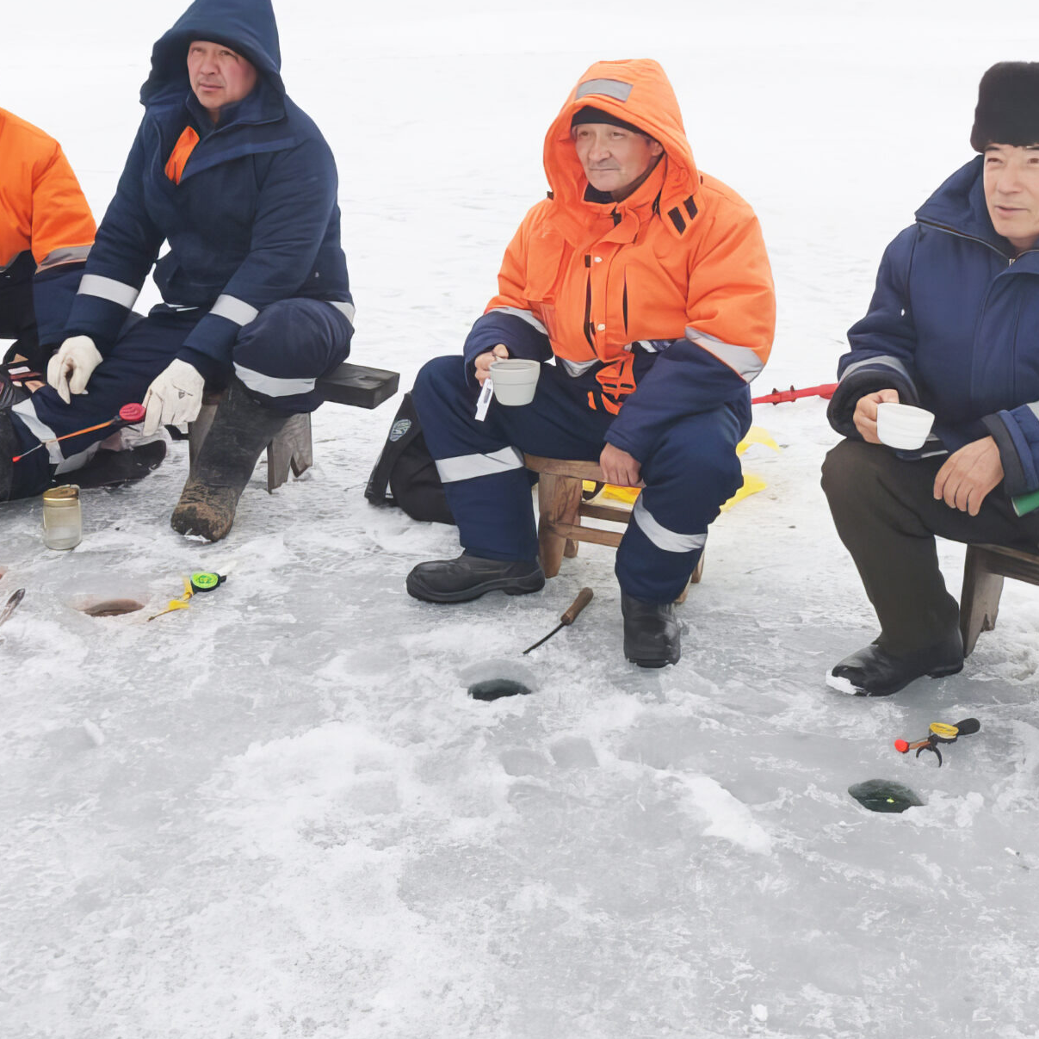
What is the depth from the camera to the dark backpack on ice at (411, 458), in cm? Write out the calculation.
Opposite edges: (403, 394), (445, 524)
Real span across the view ~ 39.9 cm
Span in the image = sqrt((445 - 403)**2 + (524 - 394)**2) = 137 px
Focal length ~ 1410 px
Distance from the camera = focal length * real span / span in the image = 1410 * 39.9 / 137 = 410.6 cm
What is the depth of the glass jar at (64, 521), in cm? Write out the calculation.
Opposite edges: (62, 484), (62, 551)
Real span across the view ~ 18.9 cm
Span in the image = 551 - 484 = 67 px
Distance from the camera = focal length * real span / span in the image = 1410 * 18.9 / 67 = 397.7 cm
